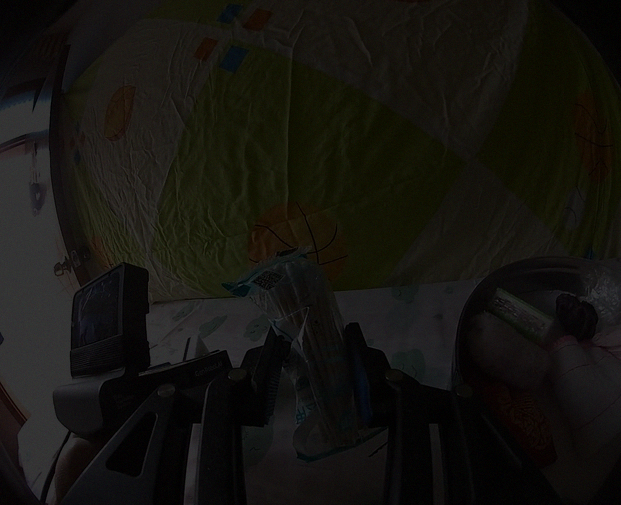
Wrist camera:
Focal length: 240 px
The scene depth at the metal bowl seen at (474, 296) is 16.4 centimeters.
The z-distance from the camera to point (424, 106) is 20.2 centimeters.
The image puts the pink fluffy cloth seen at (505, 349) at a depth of 10.6 centimeters.
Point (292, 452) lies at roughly 14.4 centimeters from the camera.
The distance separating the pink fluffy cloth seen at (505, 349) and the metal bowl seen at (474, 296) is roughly 6.6 centimeters.
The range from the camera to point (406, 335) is 24.2 centimeters.
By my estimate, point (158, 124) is 27.9 centimeters from the camera.
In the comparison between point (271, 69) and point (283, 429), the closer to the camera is point (283, 429).
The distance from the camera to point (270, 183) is 28.6 centimeters.
